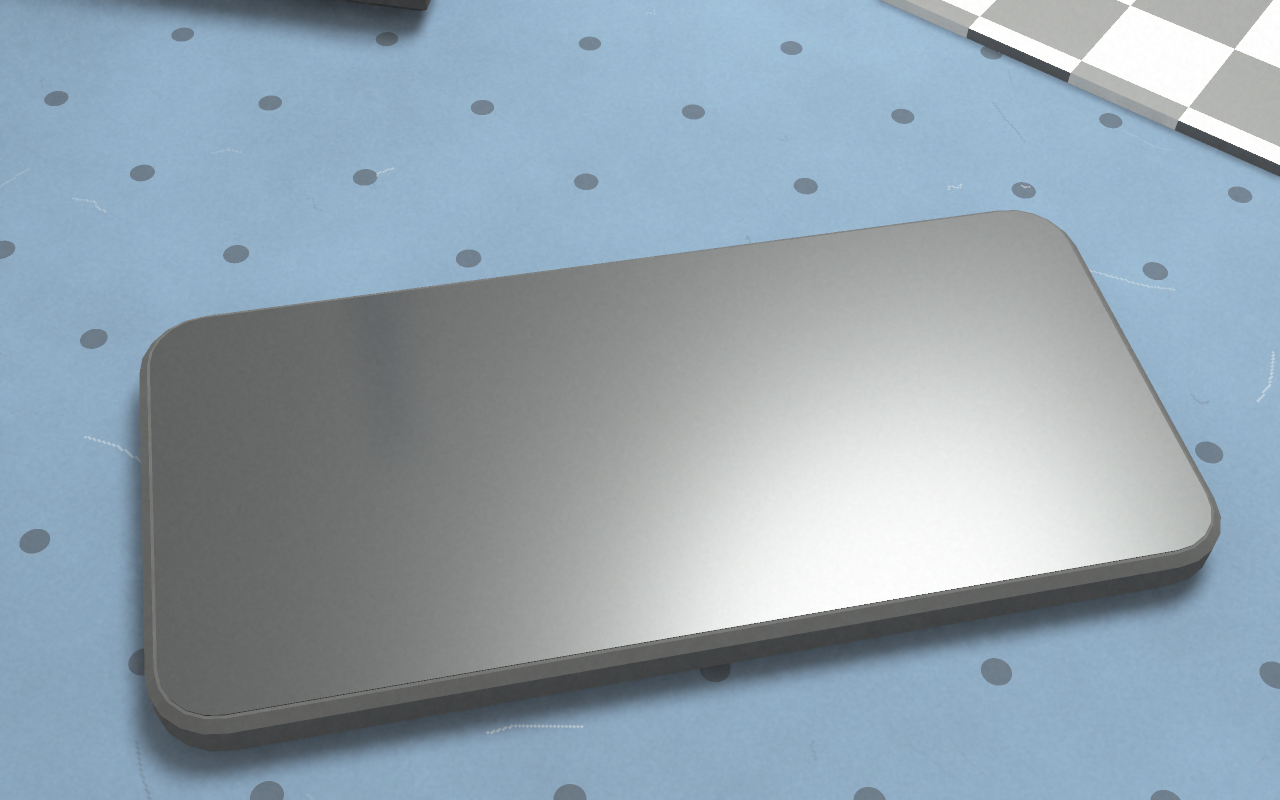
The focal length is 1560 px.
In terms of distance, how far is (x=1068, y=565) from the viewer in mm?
231

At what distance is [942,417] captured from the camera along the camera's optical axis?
0.248m

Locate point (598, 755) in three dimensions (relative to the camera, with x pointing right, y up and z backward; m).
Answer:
(-0.006, -0.050, -0.218)

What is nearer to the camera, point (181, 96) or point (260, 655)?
point (260, 655)

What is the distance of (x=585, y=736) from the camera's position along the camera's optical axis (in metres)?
0.220

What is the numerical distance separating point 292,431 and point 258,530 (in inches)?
0.74

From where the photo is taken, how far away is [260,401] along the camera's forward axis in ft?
0.807

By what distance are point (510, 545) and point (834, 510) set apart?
0.161ft

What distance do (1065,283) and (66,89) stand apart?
19.3cm

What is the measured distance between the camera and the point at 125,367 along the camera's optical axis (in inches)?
10.25

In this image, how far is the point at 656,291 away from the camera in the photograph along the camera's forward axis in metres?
0.264

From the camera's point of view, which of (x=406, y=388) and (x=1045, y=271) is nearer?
(x=406, y=388)

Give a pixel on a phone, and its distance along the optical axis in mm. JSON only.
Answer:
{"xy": [640, 473], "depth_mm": 239}

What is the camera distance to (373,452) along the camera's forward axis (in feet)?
0.789

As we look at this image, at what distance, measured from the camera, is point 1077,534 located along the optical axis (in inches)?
9.24

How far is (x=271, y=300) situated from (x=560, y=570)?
0.262ft

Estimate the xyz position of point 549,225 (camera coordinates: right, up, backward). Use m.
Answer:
(-0.017, 0.032, -0.285)
